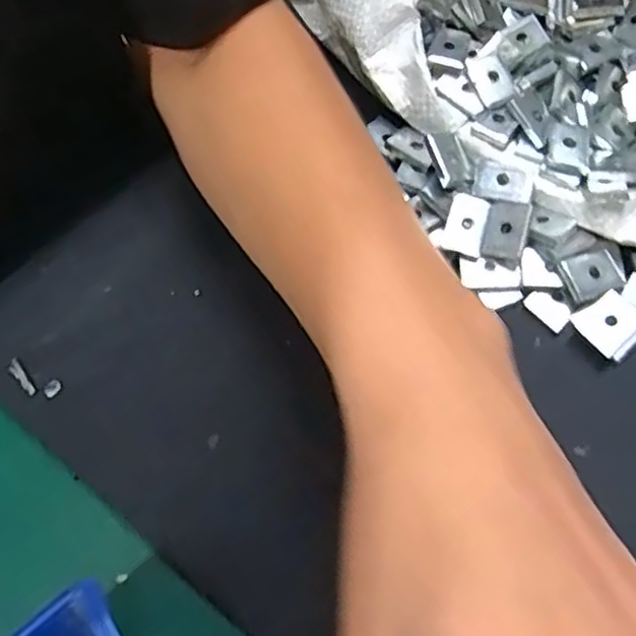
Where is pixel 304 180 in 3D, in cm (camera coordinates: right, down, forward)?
(-0.4, -5.0, 23.5)

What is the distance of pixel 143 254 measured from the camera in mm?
336

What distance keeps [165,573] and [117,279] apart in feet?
0.422

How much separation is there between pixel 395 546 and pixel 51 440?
0.186 m

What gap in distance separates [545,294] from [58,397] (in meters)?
0.223

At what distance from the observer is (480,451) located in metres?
0.177

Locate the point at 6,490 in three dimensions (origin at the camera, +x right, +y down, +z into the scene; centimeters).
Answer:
(-12.6, 6.6, 31.0)

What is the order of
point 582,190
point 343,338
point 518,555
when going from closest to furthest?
point 518,555, point 343,338, point 582,190

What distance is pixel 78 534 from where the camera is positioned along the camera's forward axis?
0.299 metres

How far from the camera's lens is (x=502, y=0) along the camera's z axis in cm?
33.2

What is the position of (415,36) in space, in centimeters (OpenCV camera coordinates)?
(5.1, -14.9, 32.4)

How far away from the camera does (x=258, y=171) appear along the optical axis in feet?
0.821

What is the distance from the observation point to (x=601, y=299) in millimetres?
301

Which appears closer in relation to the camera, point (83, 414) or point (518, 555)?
point (518, 555)

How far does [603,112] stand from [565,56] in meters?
0.042

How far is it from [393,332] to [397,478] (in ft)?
0.123

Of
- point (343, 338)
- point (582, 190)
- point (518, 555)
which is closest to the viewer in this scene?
point (518, 555)

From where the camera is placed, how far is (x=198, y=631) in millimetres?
282

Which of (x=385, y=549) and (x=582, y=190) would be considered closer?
(x=385, y=549)

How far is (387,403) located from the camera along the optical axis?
187 mm

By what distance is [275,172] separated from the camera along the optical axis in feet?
0.802

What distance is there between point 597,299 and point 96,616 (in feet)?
0.747
